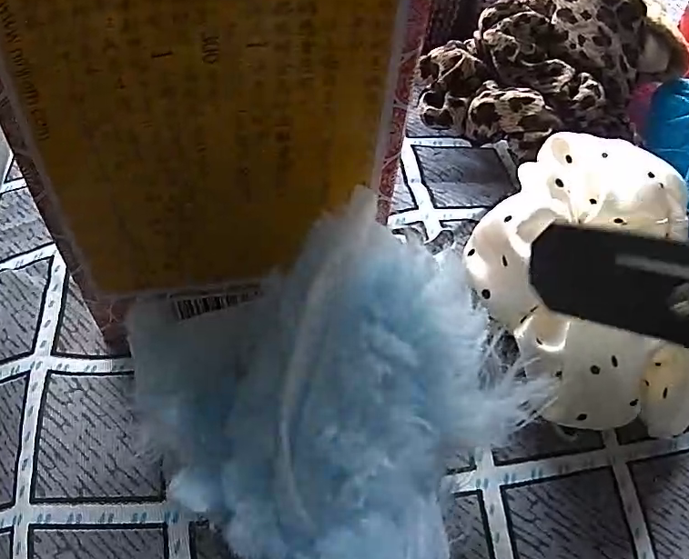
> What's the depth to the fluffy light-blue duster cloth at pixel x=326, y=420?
9.7 centimetres
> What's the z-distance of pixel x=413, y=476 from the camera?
9.4 centimetres
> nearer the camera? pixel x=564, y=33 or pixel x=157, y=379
Pixel x=157, y=379
